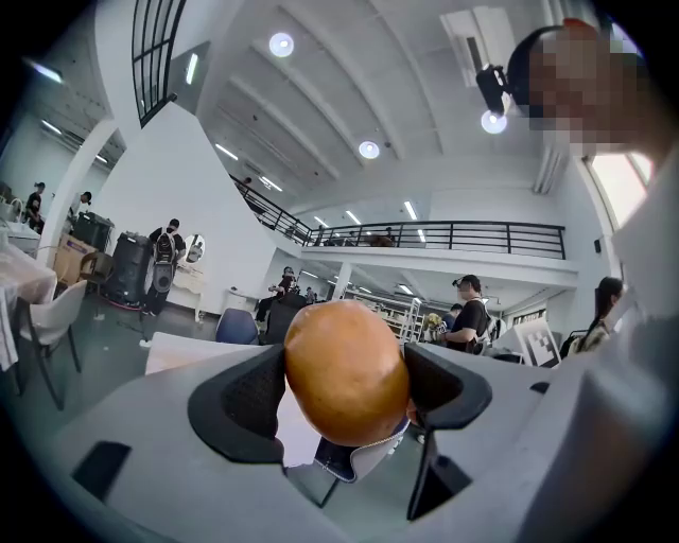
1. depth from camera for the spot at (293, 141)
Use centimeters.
It's 447.0 centimeters away.
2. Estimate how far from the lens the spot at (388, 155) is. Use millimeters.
The spot at (388, 155) sits about 4394 millimeters away.
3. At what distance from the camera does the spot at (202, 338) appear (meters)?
1.793 meters from the camera.
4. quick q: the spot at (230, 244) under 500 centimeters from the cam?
Yes.
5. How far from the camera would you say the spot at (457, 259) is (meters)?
I'd say 2.698 meters.
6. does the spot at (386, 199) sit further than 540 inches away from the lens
No.
